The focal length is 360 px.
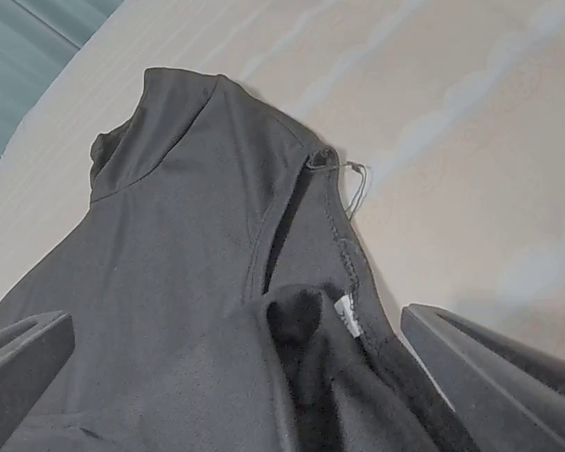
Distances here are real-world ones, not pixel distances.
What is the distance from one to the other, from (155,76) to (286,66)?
7.47 inches

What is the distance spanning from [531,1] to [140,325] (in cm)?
28.6

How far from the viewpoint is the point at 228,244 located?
0.667ft

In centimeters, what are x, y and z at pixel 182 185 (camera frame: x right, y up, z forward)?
(-7.2, 2.8, 25.5)

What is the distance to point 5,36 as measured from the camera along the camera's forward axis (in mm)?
1234

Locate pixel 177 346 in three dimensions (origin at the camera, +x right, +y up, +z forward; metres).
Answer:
(-0.055, -0.068, 0.194)

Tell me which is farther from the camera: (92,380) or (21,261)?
(21,261)

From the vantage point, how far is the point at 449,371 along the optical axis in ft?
0.26

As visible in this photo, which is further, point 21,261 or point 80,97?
point 80,97

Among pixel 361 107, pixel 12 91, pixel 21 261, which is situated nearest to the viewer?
pixel 361 107

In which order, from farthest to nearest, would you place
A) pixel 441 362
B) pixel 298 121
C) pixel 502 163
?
1. pixel 298 121
2. pixel 502 163
3. pixel 441 362

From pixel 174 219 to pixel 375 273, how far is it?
147 mm

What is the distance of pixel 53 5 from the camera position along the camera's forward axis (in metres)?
1.21

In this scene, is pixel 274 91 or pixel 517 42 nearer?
pixel 517 42

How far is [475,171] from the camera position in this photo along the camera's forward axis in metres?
0.14

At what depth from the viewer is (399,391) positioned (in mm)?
126

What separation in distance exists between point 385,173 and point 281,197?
0.176 feet

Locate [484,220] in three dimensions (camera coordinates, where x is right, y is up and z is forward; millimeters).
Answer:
(76, -1, 131)

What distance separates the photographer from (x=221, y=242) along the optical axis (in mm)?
208

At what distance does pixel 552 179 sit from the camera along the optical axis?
0.12m

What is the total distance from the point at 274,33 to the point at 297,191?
0.534 ft

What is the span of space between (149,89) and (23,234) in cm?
32.0

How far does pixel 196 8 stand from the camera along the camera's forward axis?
421 mm
